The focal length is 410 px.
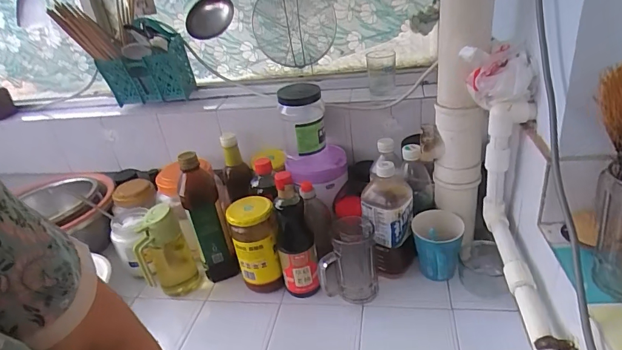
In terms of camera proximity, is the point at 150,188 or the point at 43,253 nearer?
the point at 43,253

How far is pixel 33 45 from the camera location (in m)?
1.021

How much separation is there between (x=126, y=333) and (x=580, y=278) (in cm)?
47.4

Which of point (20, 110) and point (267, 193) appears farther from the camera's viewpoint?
point (20, 110)

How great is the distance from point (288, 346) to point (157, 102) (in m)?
0.611

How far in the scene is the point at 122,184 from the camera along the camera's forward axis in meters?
0.945

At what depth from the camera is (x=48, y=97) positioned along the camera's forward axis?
106.0 centimetres

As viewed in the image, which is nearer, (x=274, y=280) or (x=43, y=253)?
(x=43, y=253)

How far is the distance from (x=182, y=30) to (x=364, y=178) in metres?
0.531

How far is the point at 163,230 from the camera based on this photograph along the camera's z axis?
28.97 inches

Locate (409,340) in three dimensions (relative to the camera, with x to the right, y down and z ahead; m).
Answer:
(0.172, 0.289, 0.709)

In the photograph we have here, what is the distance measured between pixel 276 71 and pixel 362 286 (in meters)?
0.508

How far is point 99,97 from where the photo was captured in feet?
3.344

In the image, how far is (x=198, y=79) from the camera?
0.977 m

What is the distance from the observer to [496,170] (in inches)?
25.11

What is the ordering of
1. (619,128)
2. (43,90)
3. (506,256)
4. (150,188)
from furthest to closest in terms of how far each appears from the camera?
(43,90) → (150,188) → (506,256) → (619,128)

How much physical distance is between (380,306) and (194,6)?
0.724 meters

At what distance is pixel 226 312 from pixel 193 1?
0.655 meters

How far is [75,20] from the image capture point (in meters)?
0.814

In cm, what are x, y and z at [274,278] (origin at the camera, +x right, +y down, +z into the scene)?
(-6.7, 19.1, 74.5)

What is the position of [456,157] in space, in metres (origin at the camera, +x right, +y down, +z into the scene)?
(0.248, -0.030, 0.694)

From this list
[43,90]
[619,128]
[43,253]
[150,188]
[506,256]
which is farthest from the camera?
[43,90]

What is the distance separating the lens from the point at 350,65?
880mm
